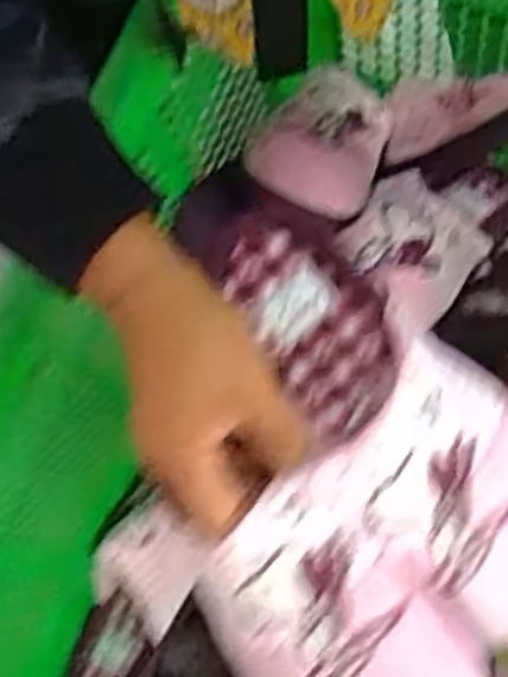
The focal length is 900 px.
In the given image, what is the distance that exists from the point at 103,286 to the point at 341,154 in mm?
313

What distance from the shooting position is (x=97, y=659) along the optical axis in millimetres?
770

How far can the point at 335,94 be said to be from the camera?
0.70m

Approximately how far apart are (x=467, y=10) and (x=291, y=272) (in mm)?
334

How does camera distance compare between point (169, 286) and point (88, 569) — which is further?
point (88, 569)

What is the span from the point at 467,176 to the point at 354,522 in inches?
16.49

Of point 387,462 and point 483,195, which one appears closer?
point 387,462

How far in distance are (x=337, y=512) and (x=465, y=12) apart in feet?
1.44

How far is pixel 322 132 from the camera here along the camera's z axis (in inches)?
26.66

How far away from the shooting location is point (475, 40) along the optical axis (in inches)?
27.25

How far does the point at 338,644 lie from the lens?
1.239 ft

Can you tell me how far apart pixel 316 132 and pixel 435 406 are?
13.10 inches

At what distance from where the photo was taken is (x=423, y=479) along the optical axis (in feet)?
1.30

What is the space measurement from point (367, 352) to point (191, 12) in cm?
17.0

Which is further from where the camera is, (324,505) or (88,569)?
(88,569)

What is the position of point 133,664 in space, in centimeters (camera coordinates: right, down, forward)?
(-10.4, 28.3, 76.5)

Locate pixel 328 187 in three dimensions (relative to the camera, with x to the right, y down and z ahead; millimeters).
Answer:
(56, -108, 665)

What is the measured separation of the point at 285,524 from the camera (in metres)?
0.39

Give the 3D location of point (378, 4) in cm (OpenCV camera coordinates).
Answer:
(5.0, -13.1, 36.6)

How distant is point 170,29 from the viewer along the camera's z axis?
0.58 m

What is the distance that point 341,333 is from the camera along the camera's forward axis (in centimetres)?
44.3
